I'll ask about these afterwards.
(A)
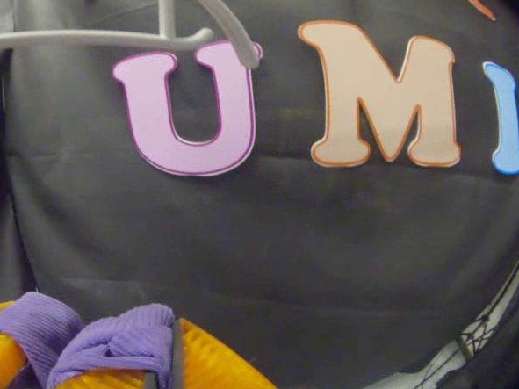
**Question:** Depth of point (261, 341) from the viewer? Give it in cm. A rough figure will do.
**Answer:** 57 cm.

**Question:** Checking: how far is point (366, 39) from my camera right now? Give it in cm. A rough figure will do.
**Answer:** 41 cm.

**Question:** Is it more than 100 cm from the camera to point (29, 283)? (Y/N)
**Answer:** N.

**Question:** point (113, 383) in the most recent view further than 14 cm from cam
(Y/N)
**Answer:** N.

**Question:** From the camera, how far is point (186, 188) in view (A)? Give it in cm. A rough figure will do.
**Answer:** 52 cm.

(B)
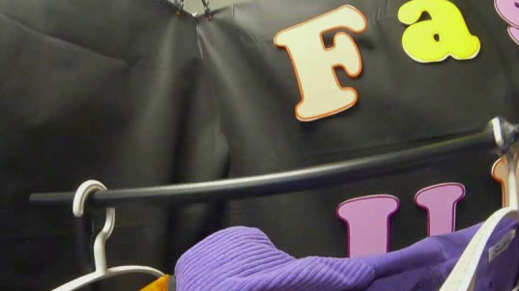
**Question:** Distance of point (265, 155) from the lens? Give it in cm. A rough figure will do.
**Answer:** 84 cm.

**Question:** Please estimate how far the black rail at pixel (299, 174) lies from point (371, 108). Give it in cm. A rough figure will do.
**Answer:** 61 cm.

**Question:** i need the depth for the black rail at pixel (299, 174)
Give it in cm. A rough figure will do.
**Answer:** 22 cm.

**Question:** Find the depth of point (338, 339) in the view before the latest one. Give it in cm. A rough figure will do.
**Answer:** 56 cm.

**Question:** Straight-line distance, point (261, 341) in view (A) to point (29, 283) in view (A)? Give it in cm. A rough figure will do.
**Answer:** 62 cm.

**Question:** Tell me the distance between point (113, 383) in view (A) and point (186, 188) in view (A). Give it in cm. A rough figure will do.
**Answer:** 47 cm.

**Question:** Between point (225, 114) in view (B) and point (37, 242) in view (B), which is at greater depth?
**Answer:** Point (225, 114) in view (B).

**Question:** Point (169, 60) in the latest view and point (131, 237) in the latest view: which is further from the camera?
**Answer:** Point (169, 60) in the latest view.

